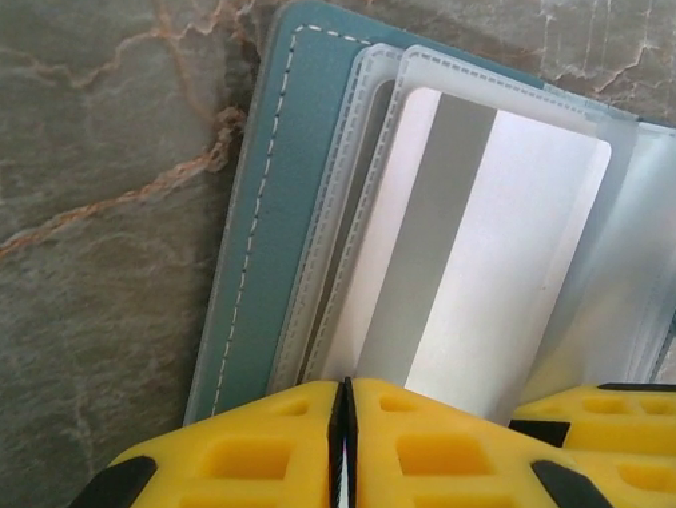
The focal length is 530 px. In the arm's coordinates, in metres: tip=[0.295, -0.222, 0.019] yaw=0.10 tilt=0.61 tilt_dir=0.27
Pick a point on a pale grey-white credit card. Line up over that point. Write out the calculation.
Pale grey-white credit card: at (502, 249)
Where the gripper would land: (315, 375)
Error right in the picture ≈ 0.036 m
Error up in the picture ≈ 0.021 m
Picture right, in the arm's axes = (cos(yaw), sin(yaw)) = (cos(0.10), sin(0.10)) = (0.995, 0.100)
Picture up, in the arm's axes = (-sin(yaw), cos(yaw)) = (-0.100, 0.995)
Move = error right × picture right + error up × picture up = 0.036 × (0.995, 0.100) + 0.021 × (-0.100, 0.995) = (0.034, 0.024) m
Target = tip + move = (0.295, -0.222) + (0.034, 0.024) = (0.329, -0.198) m
Length of the move = √(0.034² + 0.024²) = 0.042 m
Already lined up (within 0.02 m)? 0.042 ≥ 0.02, so no
